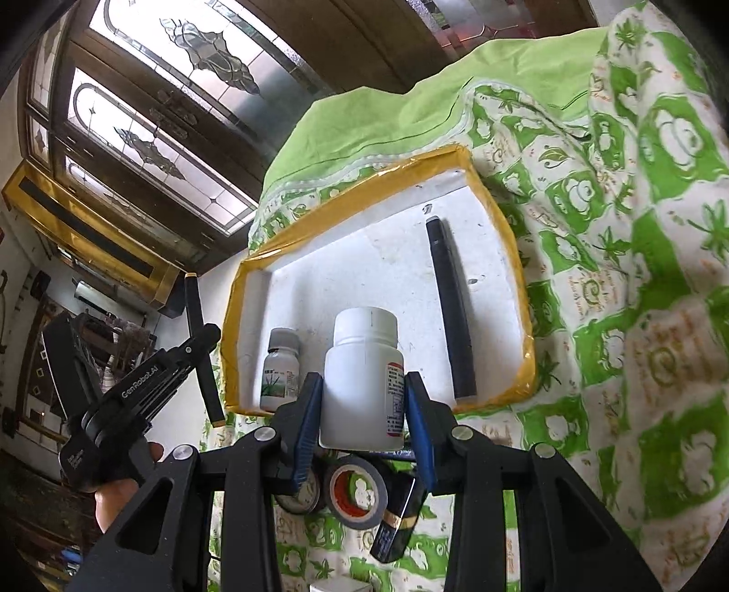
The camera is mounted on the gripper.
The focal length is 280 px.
The spot at (x=151, y=272) — depth?
Maybe 218.0 cm.
closer one? the spot at (x=472, y=153) / the spot at (x=570, y=184)
The spot at (x=570, y=184) is the nearer one.
What's the distance from my viewpoint to the spot at (x=276, y=286)?
33.9 cm from the camera.
What's the camera depth reading for the spot at (x=392, y=223)?
The spot at (x=392, y=223) sits about 25.6 cm away.
